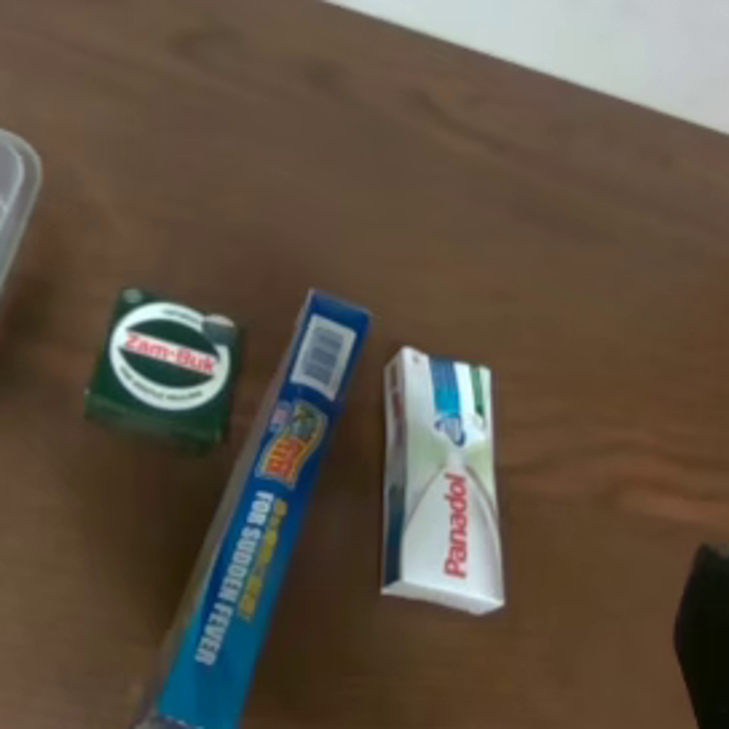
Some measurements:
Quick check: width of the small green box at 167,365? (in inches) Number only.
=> 2.4
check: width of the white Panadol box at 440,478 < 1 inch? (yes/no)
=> no
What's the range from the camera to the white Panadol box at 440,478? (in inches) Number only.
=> 15.8
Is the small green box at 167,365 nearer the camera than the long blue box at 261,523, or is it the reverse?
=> long blue box
